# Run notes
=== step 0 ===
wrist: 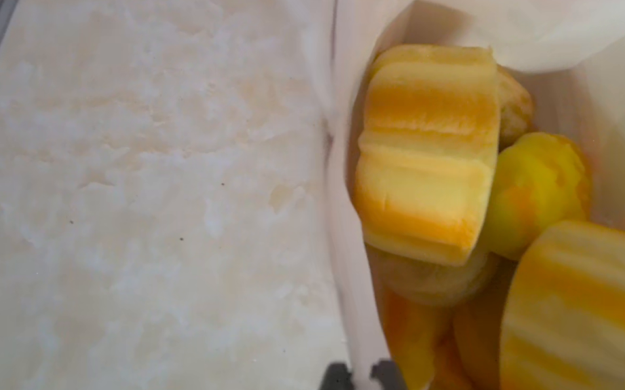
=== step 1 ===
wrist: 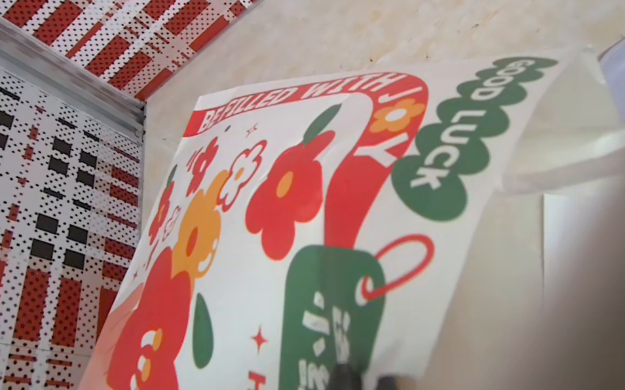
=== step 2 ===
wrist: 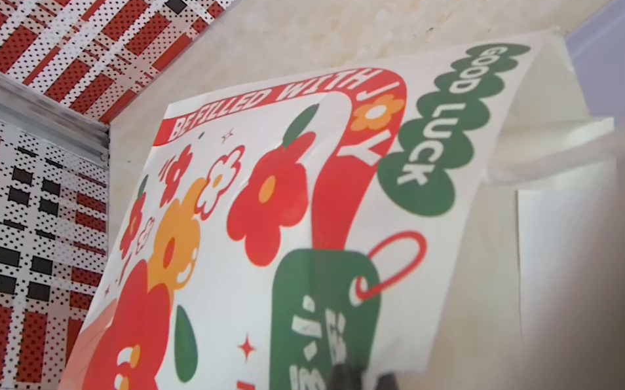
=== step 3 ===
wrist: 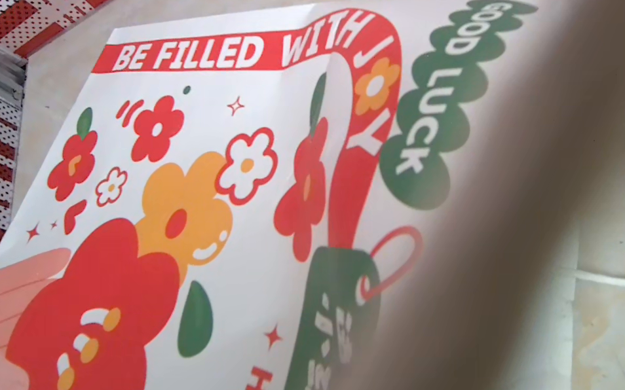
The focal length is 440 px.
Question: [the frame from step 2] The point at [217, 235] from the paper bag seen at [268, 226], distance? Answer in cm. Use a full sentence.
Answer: The Euclidean distance from the point at [217, 235] to the paper bag seen at [268, 226] measures 2.8 cm.

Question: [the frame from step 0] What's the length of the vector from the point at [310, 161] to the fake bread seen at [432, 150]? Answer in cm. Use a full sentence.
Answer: The distance from the point at [310, 161] to the fake bread seen at [432, 150] is 20.6 cm.

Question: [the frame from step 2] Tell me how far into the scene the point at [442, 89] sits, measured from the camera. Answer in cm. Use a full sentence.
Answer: The estimated depth of the point at [442, 89] from the camera is 11.3 cm.

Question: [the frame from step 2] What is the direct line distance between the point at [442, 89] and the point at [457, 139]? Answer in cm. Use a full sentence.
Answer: distance from the point at [442, 89] to the point at [457, 139] is roughly 1.9 cm

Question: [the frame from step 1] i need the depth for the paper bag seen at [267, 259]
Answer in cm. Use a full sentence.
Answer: The paper bag seen at [267, 259] is at a depth of 13.0 cm.

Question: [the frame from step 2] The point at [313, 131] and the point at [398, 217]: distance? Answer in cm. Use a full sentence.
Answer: The straight-line distance between the point at [313, 131] and the point at [398, 217] is 4.9 cm.

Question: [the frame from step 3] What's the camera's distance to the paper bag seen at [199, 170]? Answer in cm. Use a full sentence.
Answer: The paper bag seen at [199, 170] lies at roughly 21.2 cm from the camera.

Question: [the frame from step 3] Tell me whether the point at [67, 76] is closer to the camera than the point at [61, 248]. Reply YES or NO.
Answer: NO.

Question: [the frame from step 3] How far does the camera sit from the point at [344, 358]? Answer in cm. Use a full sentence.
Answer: The range from the camera to the point at [344, 358] is 16.8 cm.

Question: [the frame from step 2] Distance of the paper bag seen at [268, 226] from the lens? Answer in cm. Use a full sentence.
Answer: The distance from the camera to the paper bag seen at [268, 226] comes out to 13.5 cm.

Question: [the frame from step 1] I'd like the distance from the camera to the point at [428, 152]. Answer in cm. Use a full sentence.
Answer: The point at [428, 152] sits 10.4 cm from the camera.

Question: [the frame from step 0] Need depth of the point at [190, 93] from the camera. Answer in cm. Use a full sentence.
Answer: The distance between the lens and the point at [190, 93] is 35.8 cm.

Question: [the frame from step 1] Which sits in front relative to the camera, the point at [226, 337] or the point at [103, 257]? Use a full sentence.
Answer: Looking at the point at [226, 337] and the point at [103, 257], what sits nearer the lens is the point at [226, 337].

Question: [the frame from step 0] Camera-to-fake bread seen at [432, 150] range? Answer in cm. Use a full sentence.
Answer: The distance between the lens and the fake bread seen at [432, 150] is 14.7 cm.

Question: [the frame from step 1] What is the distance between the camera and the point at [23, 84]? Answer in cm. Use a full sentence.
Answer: The range from the camera to the point at [23, 84] is 58.6 cm.

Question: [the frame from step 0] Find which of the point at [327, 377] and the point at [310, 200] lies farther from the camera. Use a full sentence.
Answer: Depth comparison of the point at [327, 377] and the point at [310, 200]: the farther is the point at [310, 200].

